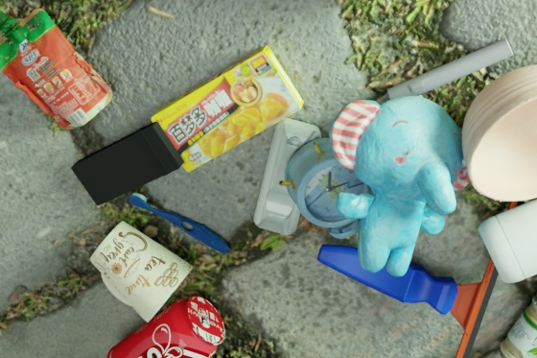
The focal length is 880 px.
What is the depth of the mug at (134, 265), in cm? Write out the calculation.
Edges: (102, 240), (171, 295)
Actual span across the line of sight ≈ 10.3 cm
Apparent span = √((171 - 102)² + (295 - 240)²) = 88 px
Distance from the camera = focal length · actual span / apparent span = 880 · 10.3 / 88 = 103.0 cm
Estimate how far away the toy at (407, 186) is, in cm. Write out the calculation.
Edges: (398, 98), (398, 276)
Actual span across the line of sight ≈ 17.4 cm
Apparent span = 276 - 98 = 178 px
Distance from the camera = focal length · actual span / apparent span = 880 · 17.4 / 178 = 86.0 cm
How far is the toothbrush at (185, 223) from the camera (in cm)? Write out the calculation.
Edges: (130, 194), (230, 250)
Actual span across the line of sight ≈ 13.3 cm
Apparent span = √((230 - 130)² + (250 - 194)²) = 115 px
Distance from the camera = focal length · actual span / apparent span = 880 · 13.3 / 115 = 101.8 cm
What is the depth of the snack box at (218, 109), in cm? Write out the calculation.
Edges: (173, 144), (287, 74)
Actual span across the line of sight ≈ 14.4 cm
Apparent span = √((287 - 173)² + (144 - 74)²) = 134 px
Distance from the camera = focal length · actual span / apparent span = 880 · 14.4 / 134 = 94.6 cm
